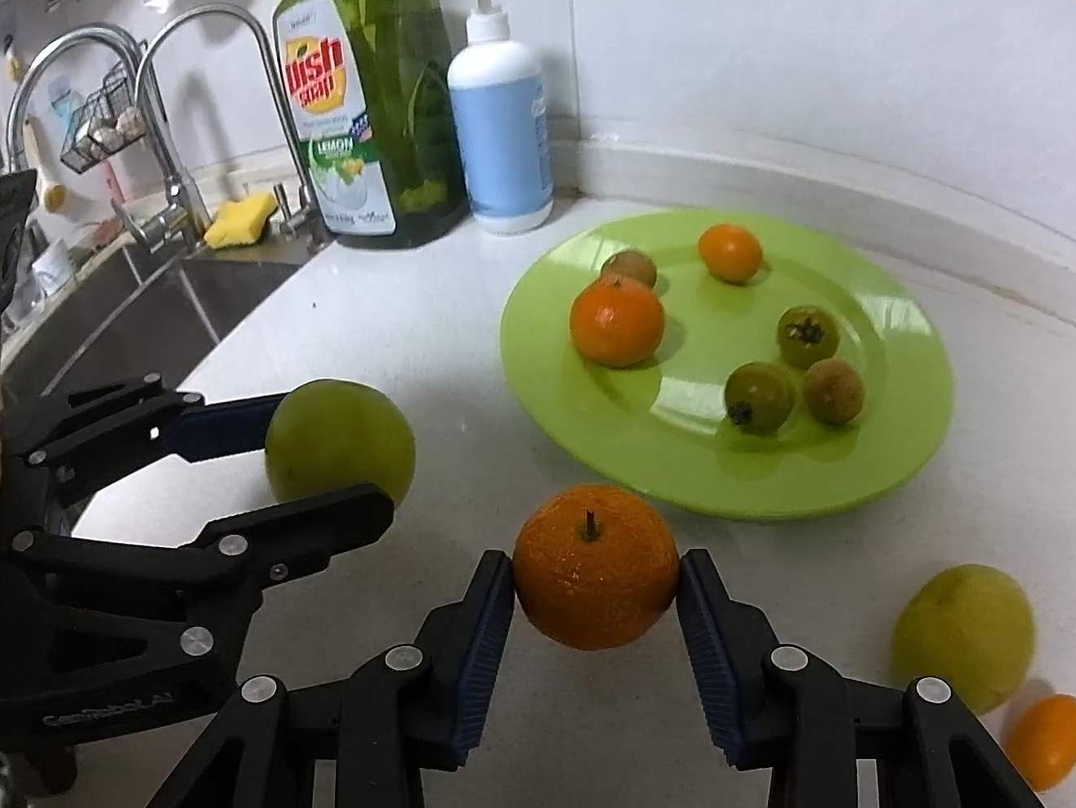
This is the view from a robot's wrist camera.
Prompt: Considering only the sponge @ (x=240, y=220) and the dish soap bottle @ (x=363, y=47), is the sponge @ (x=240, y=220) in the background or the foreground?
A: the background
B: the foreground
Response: A

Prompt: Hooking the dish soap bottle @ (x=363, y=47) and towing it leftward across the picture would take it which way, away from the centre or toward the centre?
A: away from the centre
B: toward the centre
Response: A

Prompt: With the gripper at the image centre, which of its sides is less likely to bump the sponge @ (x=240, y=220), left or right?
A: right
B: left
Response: A

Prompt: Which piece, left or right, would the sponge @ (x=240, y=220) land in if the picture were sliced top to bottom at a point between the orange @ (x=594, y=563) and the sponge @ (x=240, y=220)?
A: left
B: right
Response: A

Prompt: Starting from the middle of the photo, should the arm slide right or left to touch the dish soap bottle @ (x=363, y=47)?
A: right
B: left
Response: B

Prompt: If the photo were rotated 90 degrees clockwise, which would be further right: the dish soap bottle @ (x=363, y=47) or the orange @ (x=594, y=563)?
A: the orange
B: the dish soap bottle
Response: B

